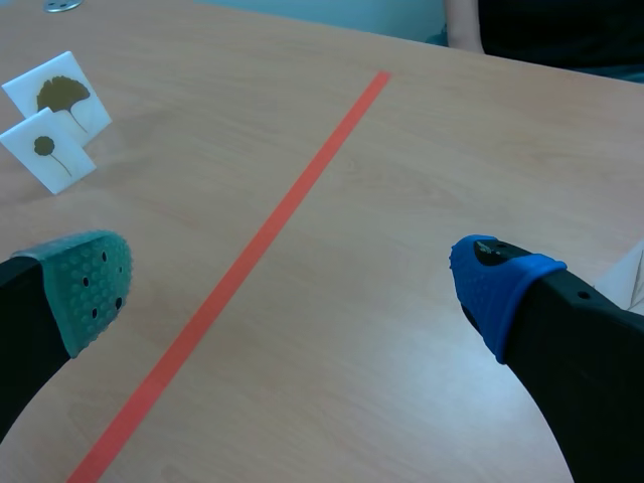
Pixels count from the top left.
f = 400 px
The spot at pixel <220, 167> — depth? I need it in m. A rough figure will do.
0.46 m
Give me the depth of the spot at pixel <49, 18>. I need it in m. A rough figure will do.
0.73 m
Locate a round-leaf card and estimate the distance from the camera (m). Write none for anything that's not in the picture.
<45, 151>, 0.42 m
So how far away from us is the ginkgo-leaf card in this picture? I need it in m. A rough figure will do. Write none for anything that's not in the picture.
0.45 m
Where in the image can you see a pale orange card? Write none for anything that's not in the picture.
none
